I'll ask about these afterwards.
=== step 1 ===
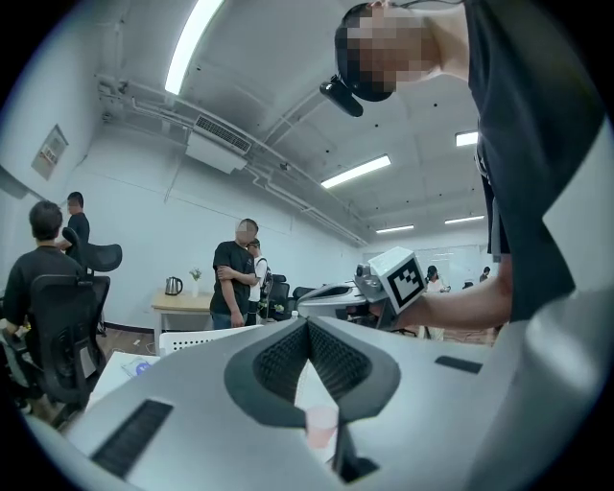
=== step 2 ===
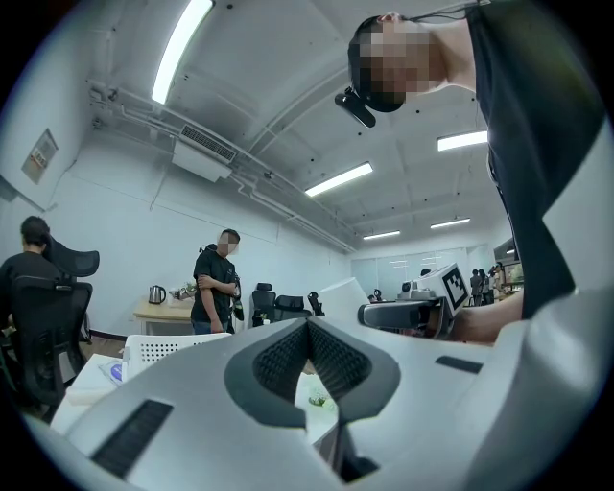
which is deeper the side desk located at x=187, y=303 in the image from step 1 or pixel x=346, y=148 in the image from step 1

Pixel x=346, y=148 in the image from step 1

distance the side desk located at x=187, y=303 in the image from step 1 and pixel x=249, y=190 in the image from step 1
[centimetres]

~253 cm

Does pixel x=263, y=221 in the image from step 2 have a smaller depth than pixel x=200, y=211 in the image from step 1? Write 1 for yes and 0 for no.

0

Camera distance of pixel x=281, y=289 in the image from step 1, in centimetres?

~307 cm

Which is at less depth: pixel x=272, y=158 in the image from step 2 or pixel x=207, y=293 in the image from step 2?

Pixel x=207, y=293 in the image from step 2

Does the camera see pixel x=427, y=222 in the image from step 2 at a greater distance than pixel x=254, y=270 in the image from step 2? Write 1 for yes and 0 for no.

1

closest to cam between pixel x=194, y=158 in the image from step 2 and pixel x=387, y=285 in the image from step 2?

Pixel x=194, y=158 in the image from step 2

